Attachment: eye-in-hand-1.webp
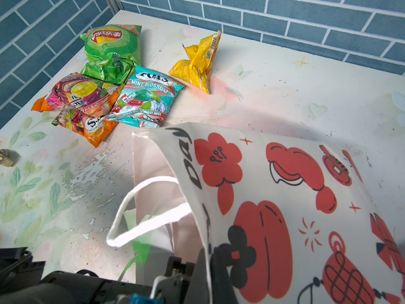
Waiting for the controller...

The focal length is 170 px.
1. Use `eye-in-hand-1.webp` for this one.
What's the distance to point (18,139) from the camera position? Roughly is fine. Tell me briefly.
Somewhere near 46 cm.
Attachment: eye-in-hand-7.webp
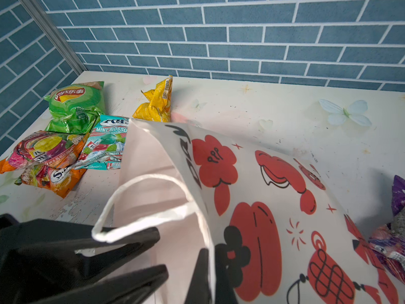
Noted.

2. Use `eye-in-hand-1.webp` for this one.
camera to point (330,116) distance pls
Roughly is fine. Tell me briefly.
The depth is 35 cm.
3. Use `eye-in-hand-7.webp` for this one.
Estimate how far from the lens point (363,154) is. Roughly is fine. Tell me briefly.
34 cm from the camera.
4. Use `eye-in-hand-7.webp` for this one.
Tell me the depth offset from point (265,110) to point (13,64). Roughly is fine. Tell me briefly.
About 12 cm further away.
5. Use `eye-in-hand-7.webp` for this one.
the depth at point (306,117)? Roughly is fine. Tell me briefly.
It's about 41 cm away.
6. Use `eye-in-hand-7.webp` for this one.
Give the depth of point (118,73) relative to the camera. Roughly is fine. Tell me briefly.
I'd estimate 65 cm.
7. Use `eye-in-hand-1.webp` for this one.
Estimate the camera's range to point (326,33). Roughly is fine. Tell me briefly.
About 40 cm.
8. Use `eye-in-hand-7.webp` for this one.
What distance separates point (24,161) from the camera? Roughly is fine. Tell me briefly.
36 cm from the camera.
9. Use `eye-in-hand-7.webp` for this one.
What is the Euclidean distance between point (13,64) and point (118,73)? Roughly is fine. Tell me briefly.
They're about 29 cm apart.
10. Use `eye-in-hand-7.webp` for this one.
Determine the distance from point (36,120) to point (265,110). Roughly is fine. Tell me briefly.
About 70 cm.
